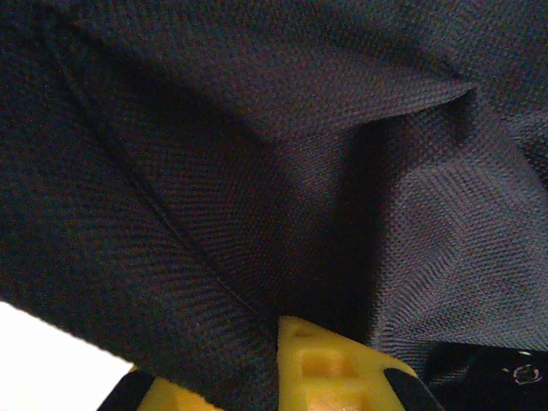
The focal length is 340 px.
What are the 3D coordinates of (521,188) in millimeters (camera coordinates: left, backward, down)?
(-73, -96, -6)

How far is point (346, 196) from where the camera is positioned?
99 millimetres

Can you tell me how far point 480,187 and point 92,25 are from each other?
0.338 feet

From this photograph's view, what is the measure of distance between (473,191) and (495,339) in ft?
0.191

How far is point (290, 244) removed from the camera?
0.339 feet

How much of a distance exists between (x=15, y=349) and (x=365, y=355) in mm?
130

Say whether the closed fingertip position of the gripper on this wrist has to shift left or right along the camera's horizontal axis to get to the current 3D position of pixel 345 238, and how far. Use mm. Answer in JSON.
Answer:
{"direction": "right", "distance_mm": 23}

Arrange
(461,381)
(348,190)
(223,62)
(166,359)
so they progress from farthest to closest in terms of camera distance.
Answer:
(461,381) > (348,190) > (223,62) > (166,359)

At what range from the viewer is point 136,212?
0.064 m

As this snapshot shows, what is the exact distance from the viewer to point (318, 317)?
4.34 inches

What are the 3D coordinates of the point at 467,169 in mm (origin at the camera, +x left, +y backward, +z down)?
(-53, -89, -10)

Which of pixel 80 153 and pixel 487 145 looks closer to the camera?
pixel 80 153

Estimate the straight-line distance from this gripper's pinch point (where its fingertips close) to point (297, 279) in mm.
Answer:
19

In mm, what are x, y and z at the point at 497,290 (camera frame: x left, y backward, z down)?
(-74, -108, 27)

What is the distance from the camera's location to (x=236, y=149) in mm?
90

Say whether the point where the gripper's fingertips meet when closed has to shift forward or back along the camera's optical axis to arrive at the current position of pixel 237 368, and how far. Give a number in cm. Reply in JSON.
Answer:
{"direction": "back", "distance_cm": 3.3}

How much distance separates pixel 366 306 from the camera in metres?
0.101

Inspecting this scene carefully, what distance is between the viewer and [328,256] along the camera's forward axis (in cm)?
10.5

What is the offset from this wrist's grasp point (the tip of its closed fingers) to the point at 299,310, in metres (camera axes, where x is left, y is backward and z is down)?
(-0.009, -0.015, -0.001)

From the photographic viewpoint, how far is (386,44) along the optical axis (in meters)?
0.084

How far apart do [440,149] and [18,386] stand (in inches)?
6.71

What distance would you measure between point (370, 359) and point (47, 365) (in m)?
0.132

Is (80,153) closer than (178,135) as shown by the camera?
Yes

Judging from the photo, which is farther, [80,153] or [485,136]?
[485,136]

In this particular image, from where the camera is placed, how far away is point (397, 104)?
0.082 m

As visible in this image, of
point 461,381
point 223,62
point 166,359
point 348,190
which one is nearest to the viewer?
point 166,359

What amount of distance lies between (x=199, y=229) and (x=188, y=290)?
0.078 ft
